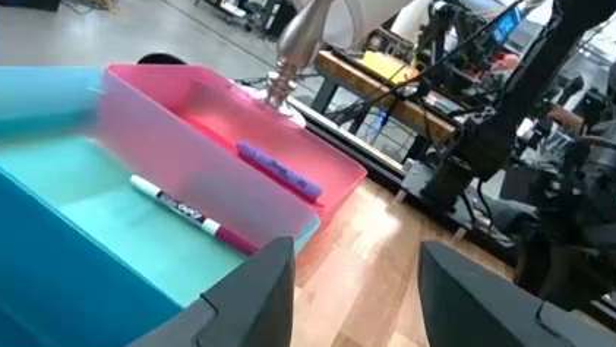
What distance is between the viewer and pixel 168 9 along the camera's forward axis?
16.005 ft

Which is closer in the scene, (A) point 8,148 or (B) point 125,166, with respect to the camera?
(A) point 8,148

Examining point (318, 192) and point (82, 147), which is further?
point (318, 192)

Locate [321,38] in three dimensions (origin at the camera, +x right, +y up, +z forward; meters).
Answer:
(0.019, 0.190, 0.675)

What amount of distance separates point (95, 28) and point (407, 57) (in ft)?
7.641

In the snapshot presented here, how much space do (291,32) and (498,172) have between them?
367mm

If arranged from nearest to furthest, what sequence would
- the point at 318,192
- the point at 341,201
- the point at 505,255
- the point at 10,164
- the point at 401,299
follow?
the point at 10,164 → the point at 401,299 → the point at 341,201 → the point at 318,192 → the point at 505,255

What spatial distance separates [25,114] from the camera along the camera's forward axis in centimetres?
39.4

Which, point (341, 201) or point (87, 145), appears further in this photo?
point (341, 201)

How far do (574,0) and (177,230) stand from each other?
0.563m

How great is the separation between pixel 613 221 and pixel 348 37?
0.393 m

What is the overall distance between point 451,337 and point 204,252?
12.85 inches

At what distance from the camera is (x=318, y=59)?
6.258 feet

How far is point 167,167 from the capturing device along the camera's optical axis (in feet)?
1.424

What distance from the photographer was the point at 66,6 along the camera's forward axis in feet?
11.899

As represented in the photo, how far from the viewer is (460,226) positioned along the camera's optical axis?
0.725m

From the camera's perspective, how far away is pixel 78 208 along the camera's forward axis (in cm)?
36.5

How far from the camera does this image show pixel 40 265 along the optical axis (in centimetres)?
24.9

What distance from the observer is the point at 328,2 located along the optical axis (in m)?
0.634

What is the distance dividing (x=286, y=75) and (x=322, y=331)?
416mm

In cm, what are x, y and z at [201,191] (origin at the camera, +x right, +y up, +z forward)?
(-9.5, -1.6, 42.5)

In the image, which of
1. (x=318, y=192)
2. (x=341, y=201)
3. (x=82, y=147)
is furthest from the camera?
(x=318, y=192)

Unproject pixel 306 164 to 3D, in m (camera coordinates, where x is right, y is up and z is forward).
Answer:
(-0.001, 0.011, 0.588)
